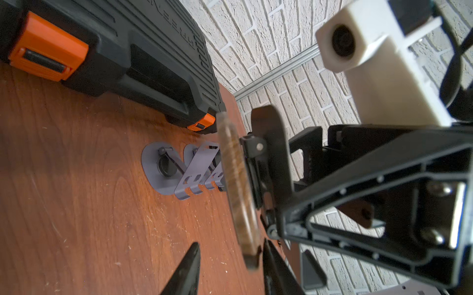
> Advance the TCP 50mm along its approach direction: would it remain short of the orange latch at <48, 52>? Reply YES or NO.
YES
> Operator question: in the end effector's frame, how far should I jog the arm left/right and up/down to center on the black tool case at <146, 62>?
115mm left and 89mm up
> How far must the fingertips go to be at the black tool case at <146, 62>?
roughly 237mm
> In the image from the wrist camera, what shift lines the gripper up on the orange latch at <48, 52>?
152mm left and 95mm up
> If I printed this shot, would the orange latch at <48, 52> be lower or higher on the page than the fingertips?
higher
